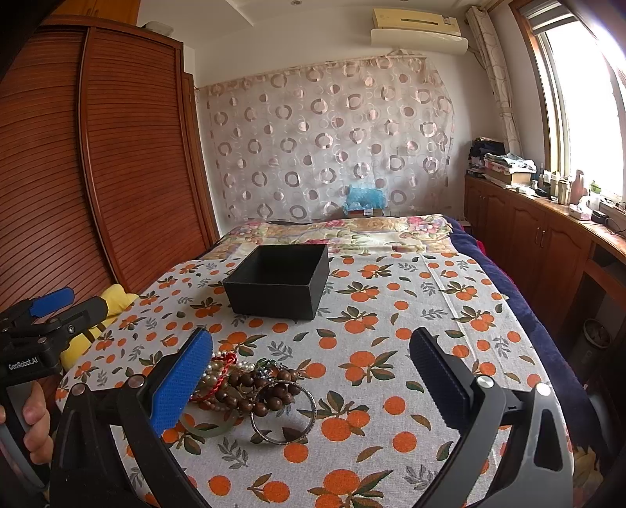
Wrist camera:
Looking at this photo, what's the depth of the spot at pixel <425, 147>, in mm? 1759
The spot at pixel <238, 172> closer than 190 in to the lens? yes
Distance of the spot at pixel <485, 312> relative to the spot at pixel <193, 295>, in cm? 48.9
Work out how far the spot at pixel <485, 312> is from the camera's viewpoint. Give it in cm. 27.0
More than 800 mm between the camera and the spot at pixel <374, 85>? yes
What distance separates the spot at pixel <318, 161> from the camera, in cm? 201.4
